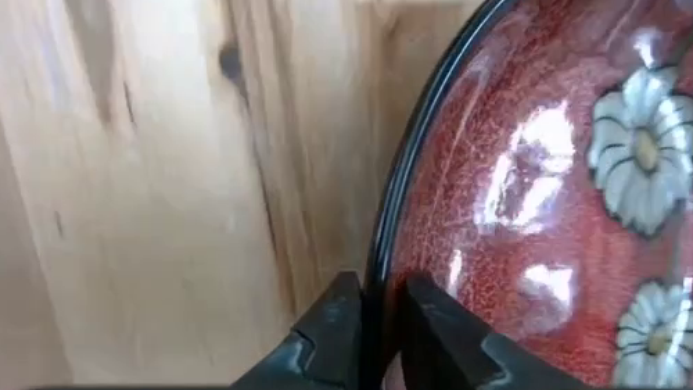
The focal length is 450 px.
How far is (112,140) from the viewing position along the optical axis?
0.107m

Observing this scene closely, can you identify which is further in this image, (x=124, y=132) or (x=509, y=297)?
(x=509, y=297)

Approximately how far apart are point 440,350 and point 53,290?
0.090 metres

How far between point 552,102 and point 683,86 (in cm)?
6.5

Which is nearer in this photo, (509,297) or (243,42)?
(243,42)

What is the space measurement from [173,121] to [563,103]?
0.116m

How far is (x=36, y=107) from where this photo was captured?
10.0cm

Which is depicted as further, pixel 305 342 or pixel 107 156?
pixel 107 156

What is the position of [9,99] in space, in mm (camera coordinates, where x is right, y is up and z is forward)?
(-74, 21, 98)

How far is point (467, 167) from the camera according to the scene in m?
0.126

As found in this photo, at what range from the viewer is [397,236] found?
0.098 metres

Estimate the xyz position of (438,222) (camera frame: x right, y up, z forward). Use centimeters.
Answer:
(2.4, -0.7, 12.0)

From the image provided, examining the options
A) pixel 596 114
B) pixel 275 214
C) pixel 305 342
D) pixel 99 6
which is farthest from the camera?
pixel 596 114

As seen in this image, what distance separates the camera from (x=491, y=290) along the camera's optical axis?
13.4 cm

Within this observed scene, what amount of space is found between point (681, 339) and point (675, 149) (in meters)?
0.074

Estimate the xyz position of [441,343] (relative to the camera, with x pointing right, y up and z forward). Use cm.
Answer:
(1.5, -2.3, 7.0)

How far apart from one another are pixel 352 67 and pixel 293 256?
0.056 m

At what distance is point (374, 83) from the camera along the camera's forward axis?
0.439 ft

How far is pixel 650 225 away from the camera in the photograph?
6.66 inches

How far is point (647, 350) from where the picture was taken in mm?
168

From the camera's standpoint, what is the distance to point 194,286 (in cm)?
11.7

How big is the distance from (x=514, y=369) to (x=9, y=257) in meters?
0.107

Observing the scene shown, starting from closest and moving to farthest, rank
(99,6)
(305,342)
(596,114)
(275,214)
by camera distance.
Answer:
(305,342), (99,6), (275,214), (596,114)
